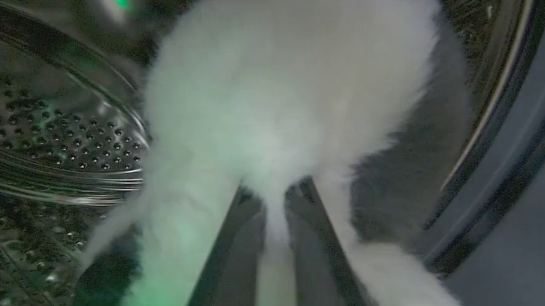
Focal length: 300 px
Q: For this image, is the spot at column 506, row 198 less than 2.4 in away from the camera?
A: nope
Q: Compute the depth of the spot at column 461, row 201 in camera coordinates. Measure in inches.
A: approx. 6.7 in
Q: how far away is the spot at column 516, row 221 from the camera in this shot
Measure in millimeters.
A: approx. 143 mm
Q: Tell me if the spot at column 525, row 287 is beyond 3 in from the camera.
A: yep
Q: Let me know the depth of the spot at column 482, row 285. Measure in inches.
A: approx. 6.0 in
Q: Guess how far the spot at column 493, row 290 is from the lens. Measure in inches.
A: approx. 5.8 in
